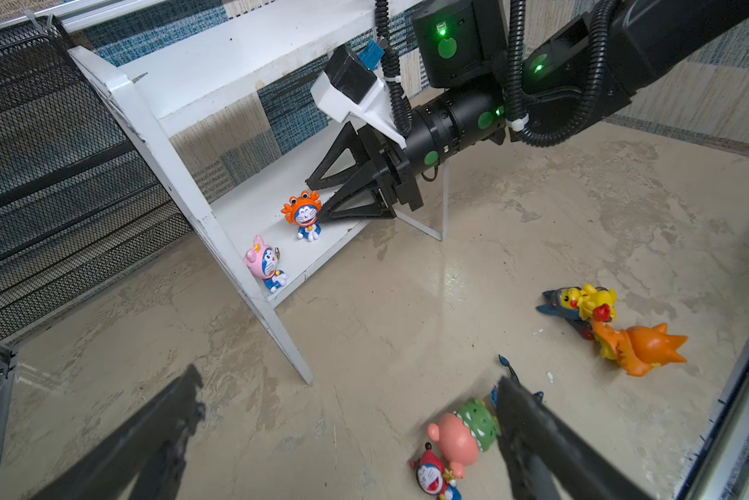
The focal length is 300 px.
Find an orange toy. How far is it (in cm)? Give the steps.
Pixel: (643, 348)
Opposite edges: (636, 376), (639, 326)
Apparent span = √((639 - 636)² + (376 - 326)²) = 50 px
Actual span ≈ 4.8 cm
Depth = focal length · actual span / apparent span = 300 · 4.8 / 50 = 28.8 cm
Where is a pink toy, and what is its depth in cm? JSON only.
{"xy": [261, 258], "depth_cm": 26.6}
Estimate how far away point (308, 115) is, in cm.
73.8
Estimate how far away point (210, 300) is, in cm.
52.0
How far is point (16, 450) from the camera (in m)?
0.414
